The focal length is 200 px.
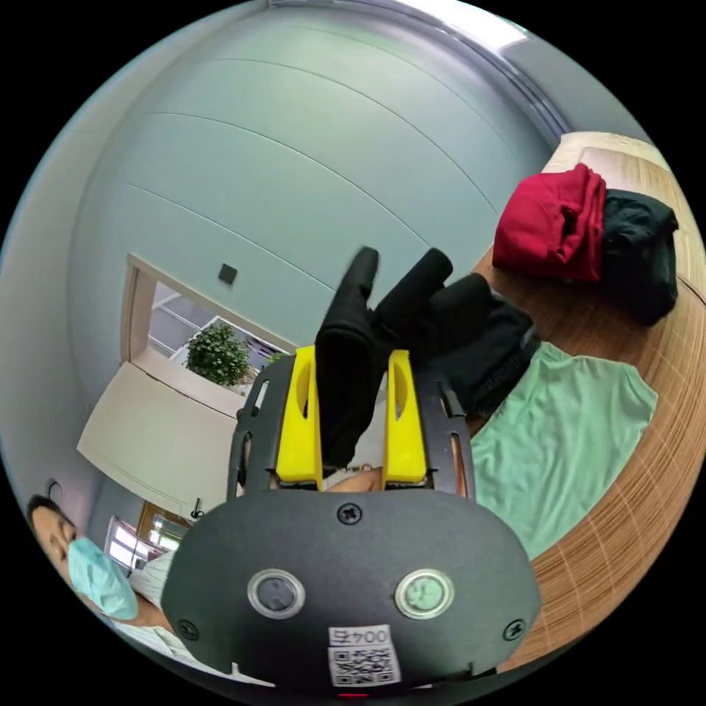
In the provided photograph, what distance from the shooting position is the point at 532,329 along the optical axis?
10.99 inches

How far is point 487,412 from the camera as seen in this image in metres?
0.317

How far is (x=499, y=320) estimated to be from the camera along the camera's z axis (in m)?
0.304

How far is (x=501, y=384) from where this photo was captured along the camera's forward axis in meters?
0.303

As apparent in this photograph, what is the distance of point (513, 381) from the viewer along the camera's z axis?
0.300 metres
